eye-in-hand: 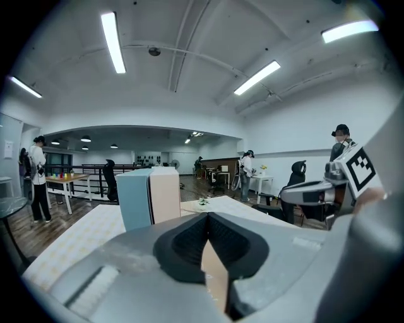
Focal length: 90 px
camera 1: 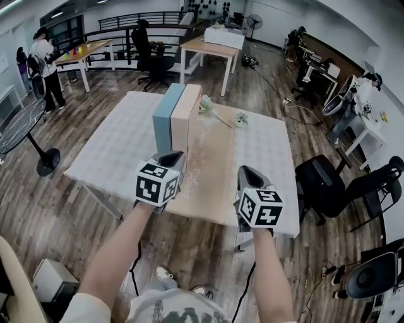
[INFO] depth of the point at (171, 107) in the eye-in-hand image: 2.49 metres.
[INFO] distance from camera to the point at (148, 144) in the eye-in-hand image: 4.77 metres.
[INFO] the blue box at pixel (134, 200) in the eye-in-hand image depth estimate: 0.15 metres.
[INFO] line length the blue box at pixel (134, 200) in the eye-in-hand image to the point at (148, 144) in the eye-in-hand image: 5.67 metres.
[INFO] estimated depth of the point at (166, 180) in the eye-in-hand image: 0.18 metres.
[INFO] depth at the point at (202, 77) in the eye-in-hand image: 2.07 metres.
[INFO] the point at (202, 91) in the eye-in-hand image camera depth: 2.65 metres.
